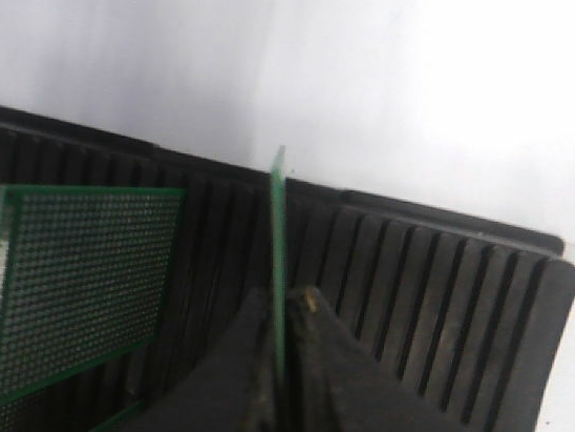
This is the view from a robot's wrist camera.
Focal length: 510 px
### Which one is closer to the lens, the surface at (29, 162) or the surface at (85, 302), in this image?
surface at (85, 302)

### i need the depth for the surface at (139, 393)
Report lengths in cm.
20.5

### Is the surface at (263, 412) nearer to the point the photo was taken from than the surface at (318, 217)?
Yes.

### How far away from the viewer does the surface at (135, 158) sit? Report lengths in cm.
20.1

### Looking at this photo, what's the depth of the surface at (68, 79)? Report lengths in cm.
23.2

